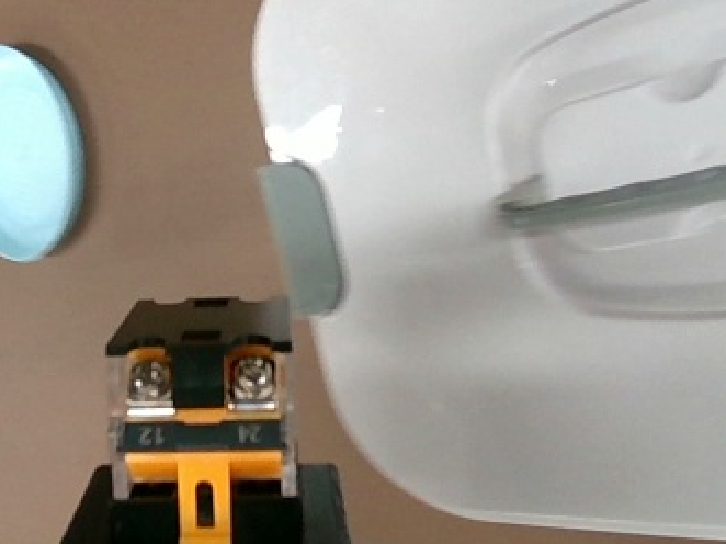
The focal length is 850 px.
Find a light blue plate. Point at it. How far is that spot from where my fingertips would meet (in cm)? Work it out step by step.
Where the fingertips would meet: pixel (214, 509), depth ~ 16.4 cm
Light blue plate: pixel (14, 148), depth ~ 72.9 cm
Ahead = object depth - fingertip depth = 72.9 - 16.4 = 56.5 cm
Right of the fingertips ~ -20.9 cm
Down from the fingertips ~ -10.5 cm
Total distance = sqrt(ahead**2 + right**2 + down**2) = sqrt(56.5**2 + (-20.9)**2 + (-10.5)**2) = 61.1 cm
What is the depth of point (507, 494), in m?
0.30
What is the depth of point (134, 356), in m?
0.13
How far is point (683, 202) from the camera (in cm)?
24.8
